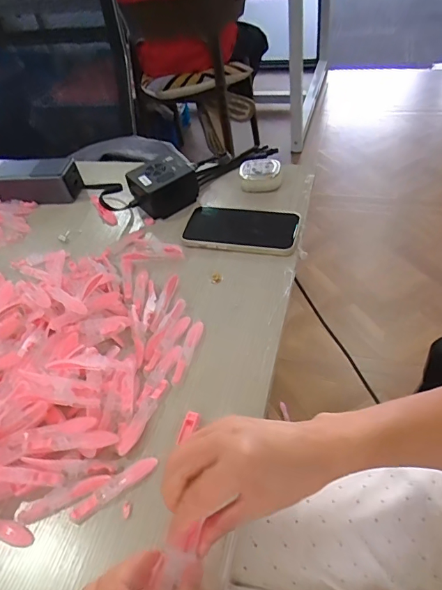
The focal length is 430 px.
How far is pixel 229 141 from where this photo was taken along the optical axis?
5.990ft

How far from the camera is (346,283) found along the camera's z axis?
1381mm

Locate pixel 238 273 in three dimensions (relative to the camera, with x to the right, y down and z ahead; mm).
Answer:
(21, -25, 503)

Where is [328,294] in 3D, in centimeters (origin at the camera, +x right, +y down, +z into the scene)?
(33.8, -0.1, 133.6)

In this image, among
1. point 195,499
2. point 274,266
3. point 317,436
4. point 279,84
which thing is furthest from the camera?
point 279,84

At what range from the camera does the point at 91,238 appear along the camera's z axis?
587 millimetres

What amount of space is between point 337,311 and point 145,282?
0.94m

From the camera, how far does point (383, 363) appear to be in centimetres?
128.9

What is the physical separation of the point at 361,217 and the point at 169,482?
1606mm

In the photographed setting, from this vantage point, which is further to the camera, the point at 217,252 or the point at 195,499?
the point at 217,252

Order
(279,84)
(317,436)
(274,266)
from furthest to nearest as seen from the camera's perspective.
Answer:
1. (279,84)
2. (274,266)
3. (317,436)

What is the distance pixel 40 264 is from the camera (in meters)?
0.56

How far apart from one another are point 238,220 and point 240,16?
5.194 feet

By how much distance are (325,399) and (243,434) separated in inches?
39.91

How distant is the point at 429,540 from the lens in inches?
15.90

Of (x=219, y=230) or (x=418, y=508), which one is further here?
(x=219, y=230)

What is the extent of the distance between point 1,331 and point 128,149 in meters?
0.54

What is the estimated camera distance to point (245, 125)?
1.88 m

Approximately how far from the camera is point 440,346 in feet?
1.84

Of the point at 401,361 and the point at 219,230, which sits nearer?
the point at 219,230

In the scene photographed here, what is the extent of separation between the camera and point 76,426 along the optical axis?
37.3 centimetres

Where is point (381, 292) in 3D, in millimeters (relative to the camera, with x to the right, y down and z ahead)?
(516, -8, 1368)

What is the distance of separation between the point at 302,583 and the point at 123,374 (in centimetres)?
24.2
